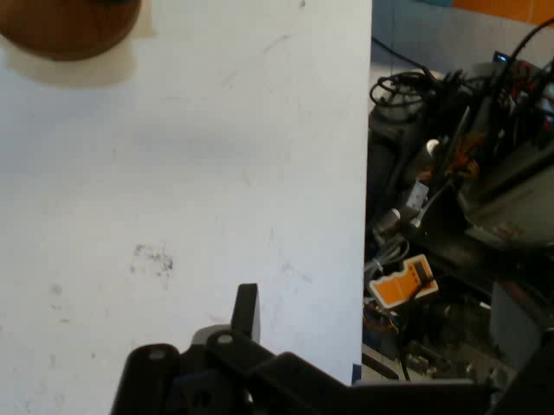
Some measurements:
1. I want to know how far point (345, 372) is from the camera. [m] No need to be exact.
approx. 0.43 meters
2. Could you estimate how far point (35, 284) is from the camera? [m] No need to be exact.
approx. 0.43 meters
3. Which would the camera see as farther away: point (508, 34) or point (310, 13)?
point (508, 34)
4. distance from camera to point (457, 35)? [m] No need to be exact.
approx. 1.16 meters
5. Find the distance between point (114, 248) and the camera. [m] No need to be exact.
approx. 0.44 meters
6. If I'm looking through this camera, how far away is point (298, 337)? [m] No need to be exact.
approx. 0.44 meters
